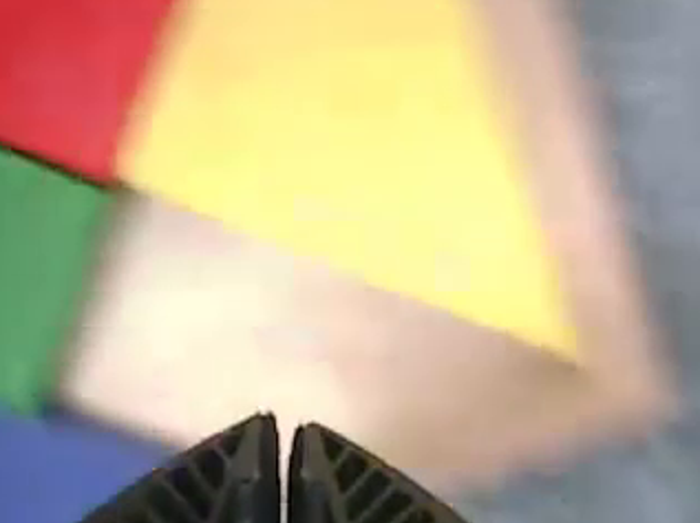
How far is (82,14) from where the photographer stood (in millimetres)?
129

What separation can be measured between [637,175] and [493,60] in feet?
0.10

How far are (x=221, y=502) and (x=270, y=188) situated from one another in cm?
4.6

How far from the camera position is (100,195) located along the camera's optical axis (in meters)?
0.14

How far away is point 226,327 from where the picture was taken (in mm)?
147

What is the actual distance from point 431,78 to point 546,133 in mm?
17

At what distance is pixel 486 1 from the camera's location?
0.422ft

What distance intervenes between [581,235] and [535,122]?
0.02m

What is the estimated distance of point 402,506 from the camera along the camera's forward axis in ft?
0.37

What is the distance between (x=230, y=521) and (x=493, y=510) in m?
0.06

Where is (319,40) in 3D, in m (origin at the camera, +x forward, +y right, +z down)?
(0.131, -0.004, -0.029)

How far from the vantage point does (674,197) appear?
14.6 cm

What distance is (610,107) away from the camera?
142 millimetres

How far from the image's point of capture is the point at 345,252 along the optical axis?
0.458 feet

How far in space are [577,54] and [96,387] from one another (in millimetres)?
85

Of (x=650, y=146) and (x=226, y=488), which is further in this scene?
(x=650, y=146)

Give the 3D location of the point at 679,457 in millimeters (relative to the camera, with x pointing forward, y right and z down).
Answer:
(159, 53, 31)

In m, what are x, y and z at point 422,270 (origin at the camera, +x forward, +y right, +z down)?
(0.141, 0.010, 0.001)

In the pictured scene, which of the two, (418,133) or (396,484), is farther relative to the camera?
(418,133)

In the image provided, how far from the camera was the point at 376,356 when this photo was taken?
0.489ft

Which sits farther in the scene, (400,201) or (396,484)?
(400,201)
